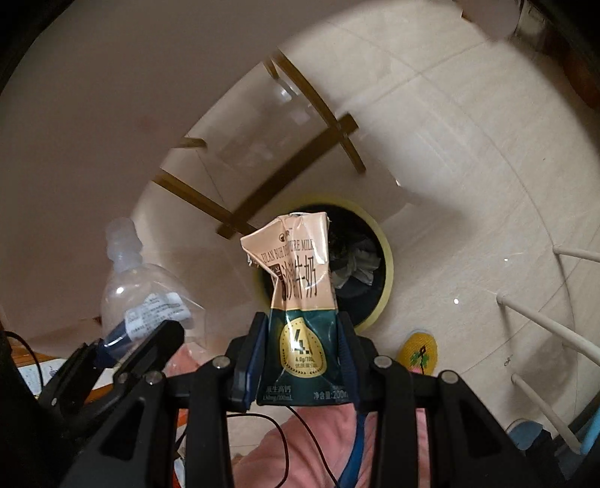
Which is more close to camera, the point at (406,116) or the point at (234,430)?
the point at (406,116)
I need the actual distance from the point at (172,112) to the point at (234,430), not the on-screen one.
about 113.3cm
I'm trying to tell which is farther from the camera, the point at (431,227) or the point at (357,385).
the point at (431,227)
what is distance of the point at (149,171) to the camera
about 12.7cm
Distance of the point at (285,387) from the lens?
about 9.3cm
